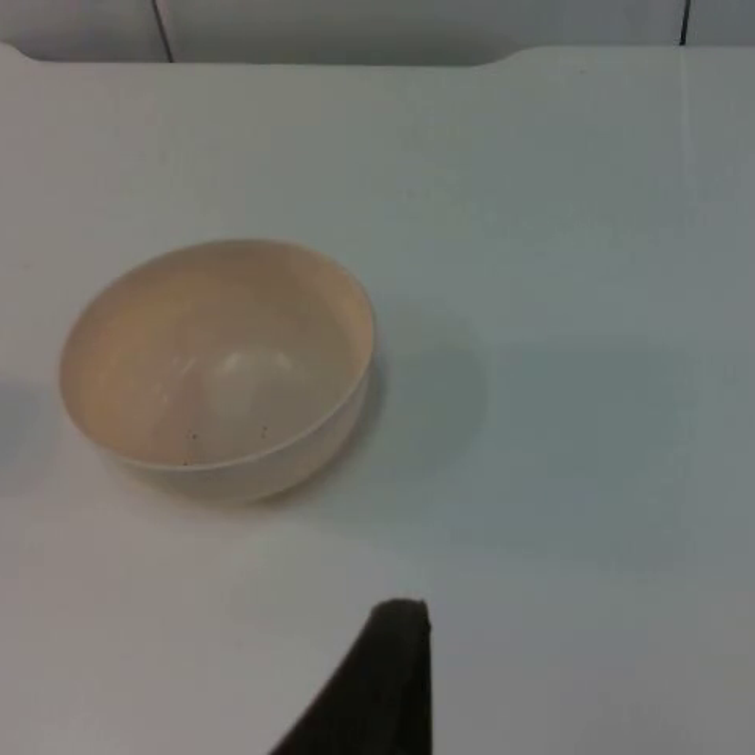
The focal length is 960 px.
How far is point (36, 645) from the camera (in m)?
0.42
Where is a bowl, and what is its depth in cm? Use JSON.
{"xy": [217, 367], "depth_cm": 50.7}
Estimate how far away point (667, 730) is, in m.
0.39
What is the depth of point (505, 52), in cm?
74.4
